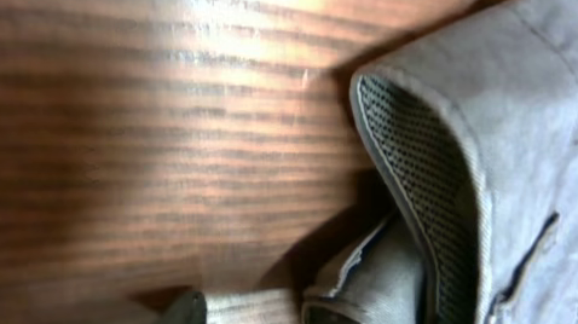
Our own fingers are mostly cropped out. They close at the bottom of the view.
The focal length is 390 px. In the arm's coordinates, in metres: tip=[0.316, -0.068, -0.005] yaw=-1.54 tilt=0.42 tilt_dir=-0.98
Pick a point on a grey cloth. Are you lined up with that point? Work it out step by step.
Grey cloth: at (500, 109)
Spot straight below the gripper: (248, 297)
Offset right in the picture ≈ 0.065 m
Offset up in the picture ≈ 0.048 m
Picture right, in the arm's axes = (cos(yaw), sin(yaw)) = (cos(-1.54), sin(-1.54)) = (0.031, -1.000)
Picture up, in the arm's axes = (-sin(yaw), cos(yaw)) = (1.000, 0.031)
Move = offset right × picture right + offset up × picture up = 0.065 × (0.031, -1.000) + 0.048 × (1.000, 0.031) = (0.050, -0.064) m
New position = tip + move = (0.316, -0.068) + (0.050, -0.064) = (0.366, -0.132) m
Distance to move = √(0.050² + (-0.064)²) = 0.081 m
Lined up (within 0.02 m)? 0.081 ≥ 0.02, so no
